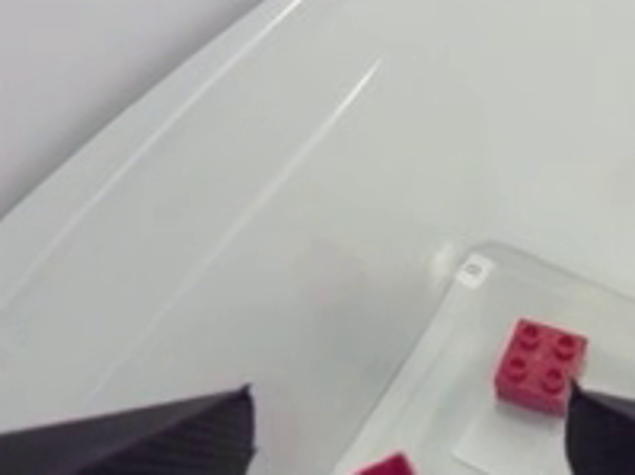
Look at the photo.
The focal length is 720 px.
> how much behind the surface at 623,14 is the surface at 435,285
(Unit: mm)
103 millimeters
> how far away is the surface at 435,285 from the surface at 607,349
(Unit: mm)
85 millimeters
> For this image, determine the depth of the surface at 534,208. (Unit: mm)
358 millimeters
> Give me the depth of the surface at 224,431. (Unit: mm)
89 millimeters
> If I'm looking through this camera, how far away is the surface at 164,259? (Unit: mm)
195 millimeters
